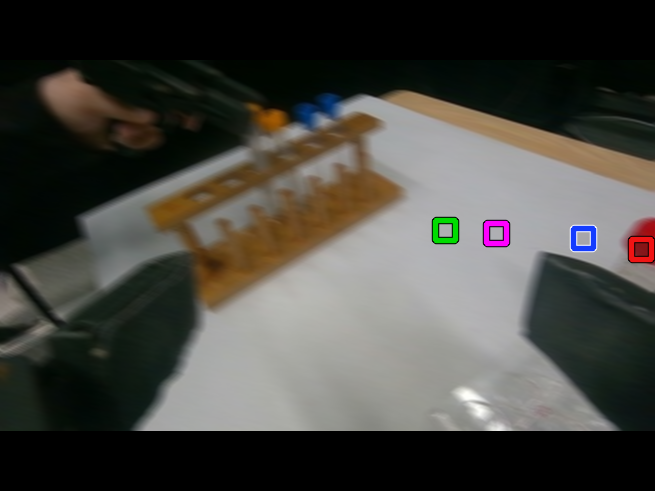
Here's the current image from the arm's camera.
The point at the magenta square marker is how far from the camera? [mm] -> roughly 326 mm
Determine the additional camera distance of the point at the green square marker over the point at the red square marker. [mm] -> roughly 196 mm
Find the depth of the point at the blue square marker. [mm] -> roughly 307 mm
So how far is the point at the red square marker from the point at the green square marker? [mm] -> roughly 197 mm
